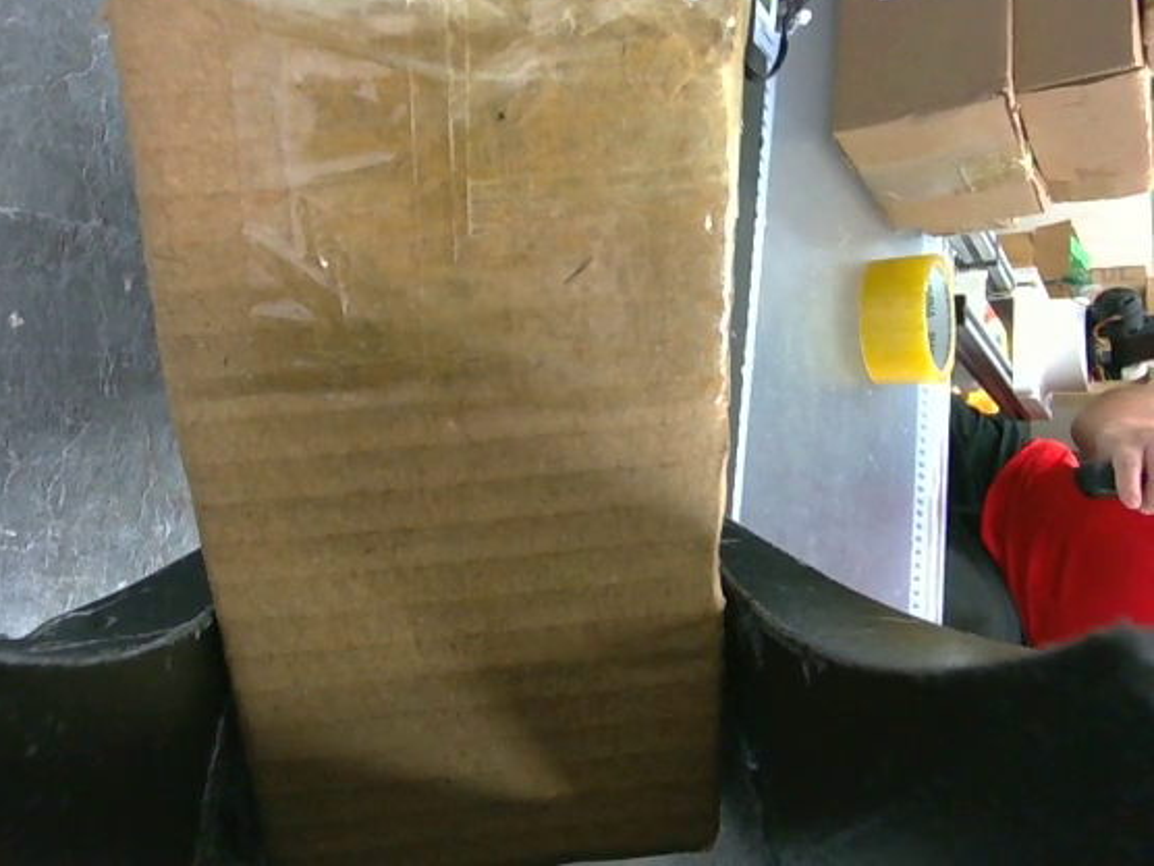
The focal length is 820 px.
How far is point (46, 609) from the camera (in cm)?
17.4
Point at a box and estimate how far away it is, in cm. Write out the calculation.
Pixel: (436, 160)
Endpoints: (180, 438), (727, 366)
Size in pixels = √((727 - 180)² + (438 - 366)²) = 552 px
Physical size ≈ 5.0 cm
Depth = focal length · physical size / size in pixels = 820 · 5.0 / 552 = 7.4 cm
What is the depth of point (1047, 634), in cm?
91.0
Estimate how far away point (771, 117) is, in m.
0.473
